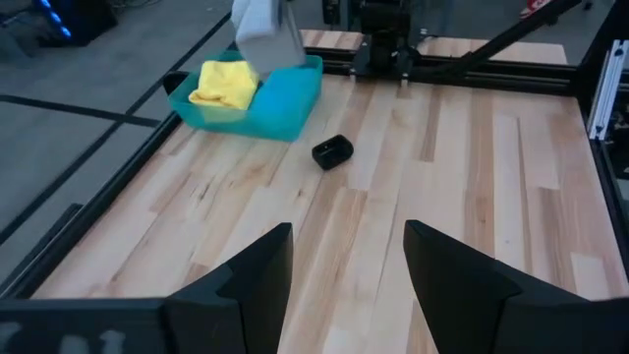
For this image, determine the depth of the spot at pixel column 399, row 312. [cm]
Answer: 37 cm
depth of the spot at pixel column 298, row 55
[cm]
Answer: 47 cm
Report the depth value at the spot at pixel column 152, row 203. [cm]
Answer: 52 cm
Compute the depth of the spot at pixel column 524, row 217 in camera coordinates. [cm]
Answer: 43 cm
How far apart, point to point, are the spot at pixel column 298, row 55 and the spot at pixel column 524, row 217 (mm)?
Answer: 395 mm
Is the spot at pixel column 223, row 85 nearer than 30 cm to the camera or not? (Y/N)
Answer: N
